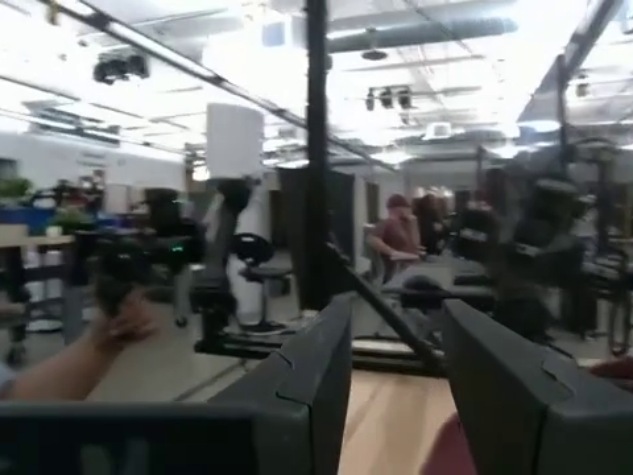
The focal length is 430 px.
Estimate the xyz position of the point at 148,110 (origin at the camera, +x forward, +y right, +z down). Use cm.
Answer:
(491.4, -184.6, -140.8)

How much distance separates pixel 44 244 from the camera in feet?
10.295

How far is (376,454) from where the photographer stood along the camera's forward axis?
508 mm

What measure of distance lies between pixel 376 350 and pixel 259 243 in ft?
9.466

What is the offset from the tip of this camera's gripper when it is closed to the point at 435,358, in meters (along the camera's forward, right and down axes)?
(0.637, 0.192, 0.196)

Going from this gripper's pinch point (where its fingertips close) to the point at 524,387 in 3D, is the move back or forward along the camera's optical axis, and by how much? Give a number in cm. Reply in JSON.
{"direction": "back", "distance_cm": 4.6}

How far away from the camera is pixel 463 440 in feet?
1.493

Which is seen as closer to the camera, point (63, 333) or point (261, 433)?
point (261, 433)

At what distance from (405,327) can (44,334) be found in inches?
155.75

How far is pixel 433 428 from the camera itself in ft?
1.843

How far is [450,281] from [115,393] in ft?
8.180

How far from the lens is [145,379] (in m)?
3.146

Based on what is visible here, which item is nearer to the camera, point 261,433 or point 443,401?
point 261,433

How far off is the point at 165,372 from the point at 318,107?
299.7cm

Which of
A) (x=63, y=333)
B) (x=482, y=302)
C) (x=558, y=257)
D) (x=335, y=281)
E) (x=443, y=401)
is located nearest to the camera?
(x=558, y=257)

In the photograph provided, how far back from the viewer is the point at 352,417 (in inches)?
23.74

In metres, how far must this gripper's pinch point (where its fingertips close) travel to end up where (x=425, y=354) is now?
0.690

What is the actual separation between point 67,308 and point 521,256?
373.4 cm

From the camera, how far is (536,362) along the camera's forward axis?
6.8 cm

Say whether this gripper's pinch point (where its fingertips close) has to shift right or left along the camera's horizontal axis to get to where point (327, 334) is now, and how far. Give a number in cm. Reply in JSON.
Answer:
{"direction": "left", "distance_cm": 1.8}

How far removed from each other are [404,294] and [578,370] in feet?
4.074

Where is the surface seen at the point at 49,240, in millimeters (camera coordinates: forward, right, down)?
(3133, -1843, 23)

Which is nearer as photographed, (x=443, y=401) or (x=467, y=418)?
(x=467, y=418)

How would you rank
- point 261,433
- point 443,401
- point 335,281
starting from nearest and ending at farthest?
point 261,433 → point 443,401 → point 335,281

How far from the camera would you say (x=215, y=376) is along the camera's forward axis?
3147mm

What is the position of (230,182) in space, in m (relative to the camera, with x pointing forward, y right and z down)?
(0.892, -0.173, -0.111)

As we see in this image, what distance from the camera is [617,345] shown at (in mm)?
1378
